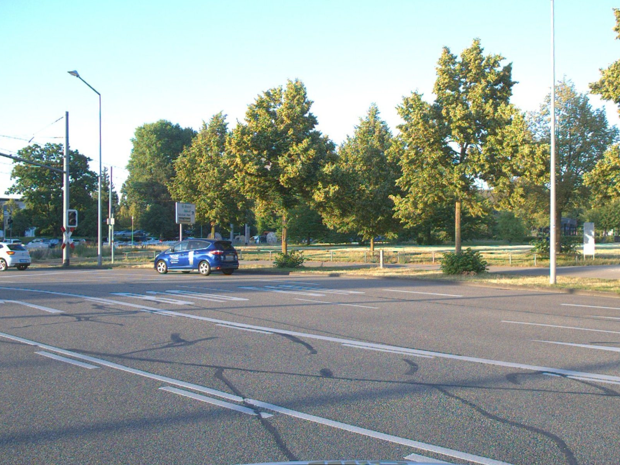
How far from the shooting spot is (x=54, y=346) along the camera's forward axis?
9.00m

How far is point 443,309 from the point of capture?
14.3 m

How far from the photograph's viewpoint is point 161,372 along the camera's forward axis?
7362 mm

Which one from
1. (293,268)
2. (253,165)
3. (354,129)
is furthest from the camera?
(354,129)

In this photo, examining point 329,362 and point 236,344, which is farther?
point 236,344

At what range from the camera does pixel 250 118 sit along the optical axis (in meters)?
32.7

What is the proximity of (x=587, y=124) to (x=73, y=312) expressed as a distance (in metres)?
25.7

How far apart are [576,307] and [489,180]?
11677 millimetres

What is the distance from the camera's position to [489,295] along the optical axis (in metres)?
18.2

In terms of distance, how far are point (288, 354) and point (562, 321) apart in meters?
6.50

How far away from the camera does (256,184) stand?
1289 inches

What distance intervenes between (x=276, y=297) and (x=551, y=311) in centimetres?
706

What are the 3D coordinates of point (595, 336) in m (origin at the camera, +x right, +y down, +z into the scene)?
(4.76, 1.65, 10.34)

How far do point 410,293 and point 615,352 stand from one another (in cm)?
1011

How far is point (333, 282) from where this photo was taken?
23196 mm

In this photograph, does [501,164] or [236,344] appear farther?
[501,164]

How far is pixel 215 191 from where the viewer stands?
4352 centimetres

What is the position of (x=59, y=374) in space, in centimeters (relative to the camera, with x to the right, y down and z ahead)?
(-285, 154, 720)

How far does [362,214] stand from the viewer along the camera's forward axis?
1458 inches

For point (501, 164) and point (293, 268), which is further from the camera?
point (293, 268)

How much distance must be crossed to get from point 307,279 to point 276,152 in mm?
9281

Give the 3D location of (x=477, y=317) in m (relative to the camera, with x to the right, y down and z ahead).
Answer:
(3.45, 1.67, 12.81)

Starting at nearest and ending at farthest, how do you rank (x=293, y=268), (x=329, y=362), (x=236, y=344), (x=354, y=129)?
(x=329, y=362), (x=236, y=344), (x=293, y=268), (x=354, y=129)
